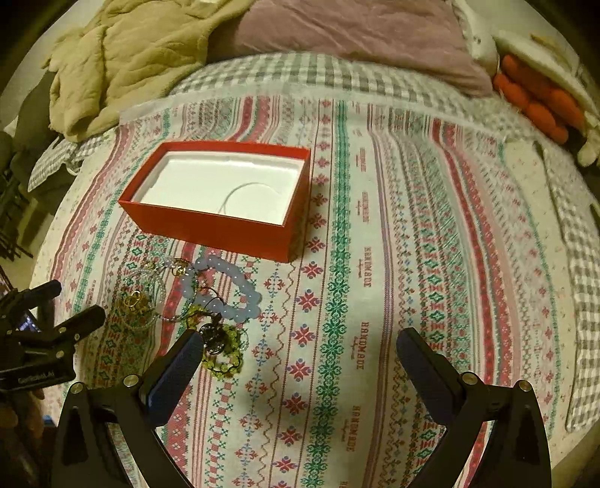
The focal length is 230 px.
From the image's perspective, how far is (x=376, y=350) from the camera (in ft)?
0.570

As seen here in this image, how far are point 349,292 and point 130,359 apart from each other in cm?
22.0

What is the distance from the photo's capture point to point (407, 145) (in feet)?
0.894

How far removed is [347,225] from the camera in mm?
227

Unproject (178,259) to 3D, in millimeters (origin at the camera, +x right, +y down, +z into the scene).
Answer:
(-122, -4, 209)

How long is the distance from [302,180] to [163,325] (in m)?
0.183

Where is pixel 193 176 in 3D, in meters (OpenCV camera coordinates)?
(-0.113, -0.092, 0.211)

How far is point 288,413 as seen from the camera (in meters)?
0.153

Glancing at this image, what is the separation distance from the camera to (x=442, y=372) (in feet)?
0.222

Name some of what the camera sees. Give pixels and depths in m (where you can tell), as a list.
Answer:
- red box [221,225]: 0.173 m
- gold brooch [135,300]: 0.190 m
- mauve pillow [356,33]
- beige blanket [127,56]
- pale blue bead bracelet [233,289]
- grey checked sheet [300,71]: 0.314 m

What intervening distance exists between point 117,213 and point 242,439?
30.3 cm

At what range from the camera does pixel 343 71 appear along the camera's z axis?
12.56 inches

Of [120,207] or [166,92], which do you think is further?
[166,92]

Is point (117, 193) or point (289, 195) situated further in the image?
point (117, 193)

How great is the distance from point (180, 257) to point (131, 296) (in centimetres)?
7.1

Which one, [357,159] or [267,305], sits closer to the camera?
[267,305]

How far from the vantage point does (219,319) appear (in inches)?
7.42

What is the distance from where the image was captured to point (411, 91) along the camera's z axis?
1.014 feet
